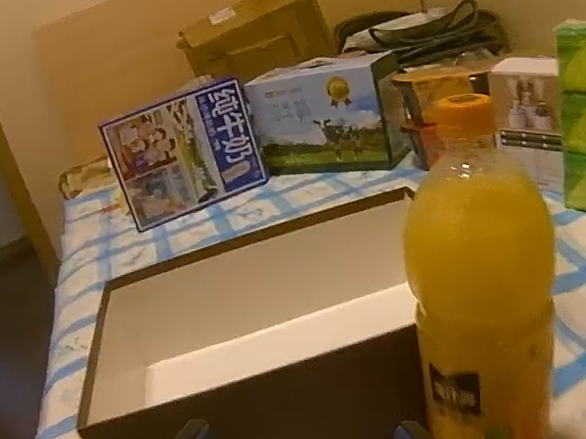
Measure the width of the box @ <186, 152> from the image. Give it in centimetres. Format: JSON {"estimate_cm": 27.5}
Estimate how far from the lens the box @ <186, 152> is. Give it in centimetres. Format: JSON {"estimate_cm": 102.1}
